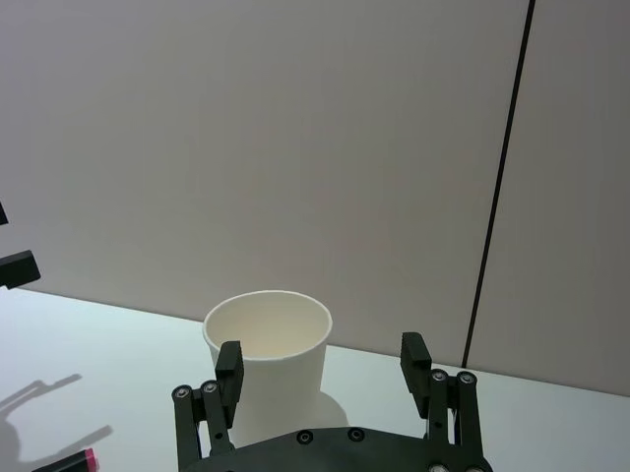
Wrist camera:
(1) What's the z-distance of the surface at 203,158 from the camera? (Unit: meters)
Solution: 0.403 meters
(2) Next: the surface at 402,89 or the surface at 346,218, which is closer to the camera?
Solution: the surface at 402,89
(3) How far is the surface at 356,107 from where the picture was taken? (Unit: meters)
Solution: 0.343 meters
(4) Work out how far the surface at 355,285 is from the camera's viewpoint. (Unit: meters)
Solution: 0.405 meters
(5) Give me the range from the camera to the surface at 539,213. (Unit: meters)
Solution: 0.331 meters
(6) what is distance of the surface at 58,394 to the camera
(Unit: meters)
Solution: 0.364 meters
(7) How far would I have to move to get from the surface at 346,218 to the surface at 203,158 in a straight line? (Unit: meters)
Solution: 0.162 meters
